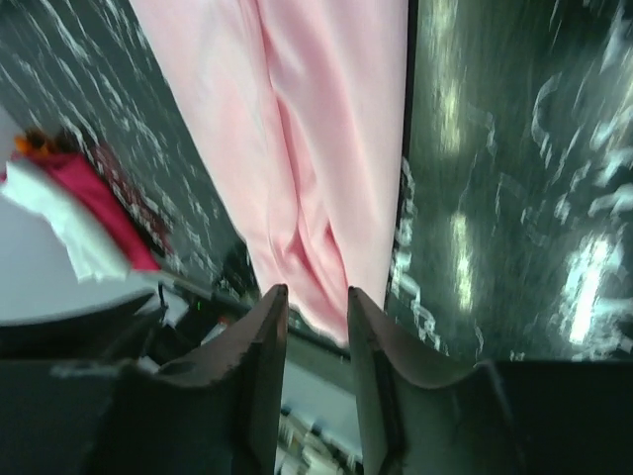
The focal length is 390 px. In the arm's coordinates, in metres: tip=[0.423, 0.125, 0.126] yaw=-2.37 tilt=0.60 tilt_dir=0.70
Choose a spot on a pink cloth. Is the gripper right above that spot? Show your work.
Pink cloth: at (289, 86)
Going straight down, the gripper lands at: (435, 146)
Gap right in the picture ~ -0.083 m
Gap up in the picture ~ 0.022 m
Picture right, in the arm's axes = (cos(yaw), sin(yaw)) = (cos(-2.37), sin(-2.37)) = (-0.717, -0.697)
Picture up, in the arm's axes = (-sin(yaw), cos(yaw)) = (0.697, -0.717)
Move = gap right * picture right + gap up * picture up = -0.083 * (-0.717, -0.697) + 0.022 * (0.697, -0.717) = (0.075, 0.042) m
Goal = tip + move = (0.423, 0.125) + (0.075, 0.042) = (0.498, 0.167) m
Distance to move = sqrt(0.075**2 + 0.042**2) = 0.086 m
Lined up (within 0.02 m)? 0.086 >= 0.02, so no
